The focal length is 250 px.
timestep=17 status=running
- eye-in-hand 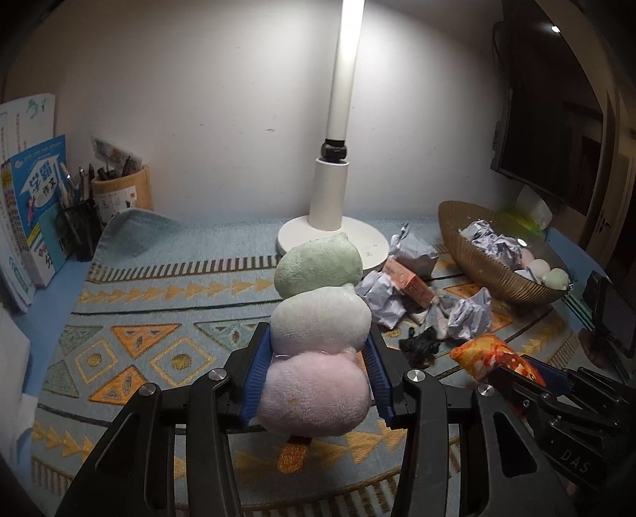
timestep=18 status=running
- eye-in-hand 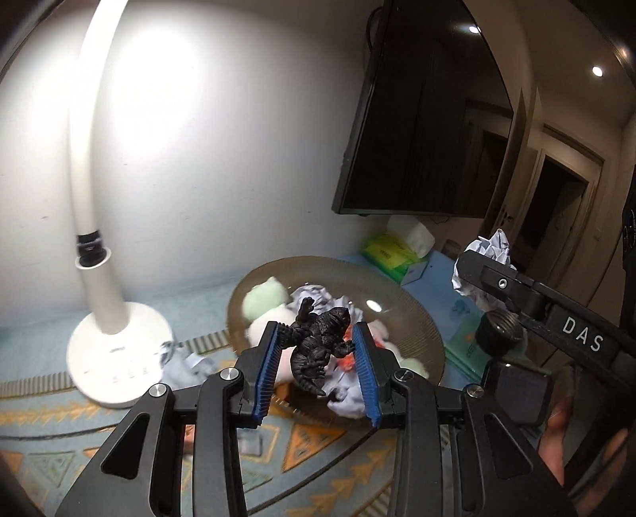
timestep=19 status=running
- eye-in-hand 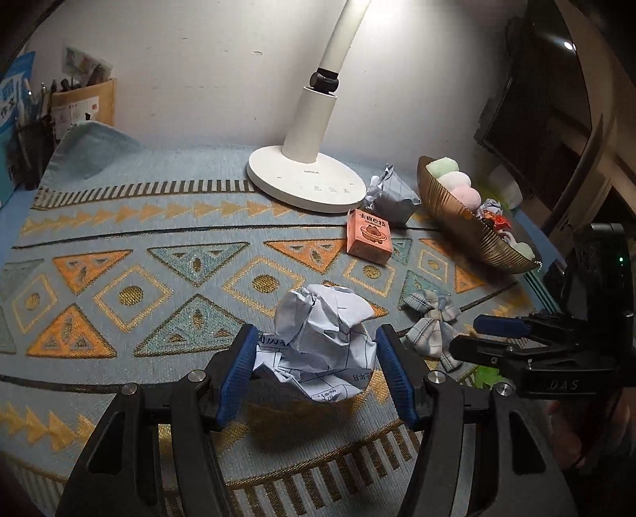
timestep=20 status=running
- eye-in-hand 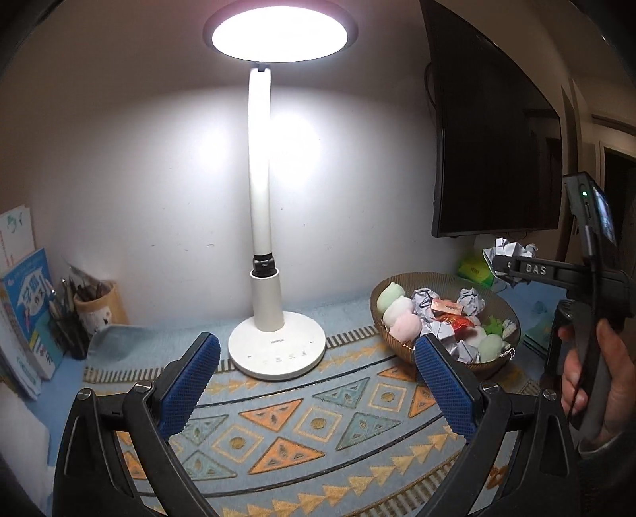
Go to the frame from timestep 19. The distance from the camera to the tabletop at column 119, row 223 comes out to 16 cm.
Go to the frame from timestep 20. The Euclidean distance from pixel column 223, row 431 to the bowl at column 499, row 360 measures 35 cm.
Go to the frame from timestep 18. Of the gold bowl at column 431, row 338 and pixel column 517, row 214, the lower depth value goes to the gold bowl at column 431, row 338.
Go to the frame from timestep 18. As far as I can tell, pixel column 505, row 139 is 63 cm from the camera.
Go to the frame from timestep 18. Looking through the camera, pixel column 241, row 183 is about 33 cm away.
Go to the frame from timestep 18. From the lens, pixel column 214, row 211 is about 32 cm away.
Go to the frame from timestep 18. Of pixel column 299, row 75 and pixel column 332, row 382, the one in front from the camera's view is pixel column 332, row 382.
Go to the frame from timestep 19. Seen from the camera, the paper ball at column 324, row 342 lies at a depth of 10 cm.
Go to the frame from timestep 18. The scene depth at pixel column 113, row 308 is 21 cm.
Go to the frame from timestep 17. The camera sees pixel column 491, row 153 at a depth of 43 cm.
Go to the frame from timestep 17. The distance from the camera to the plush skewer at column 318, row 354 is 10 cm.
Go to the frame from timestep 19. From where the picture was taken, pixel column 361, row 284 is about 21 cm away.
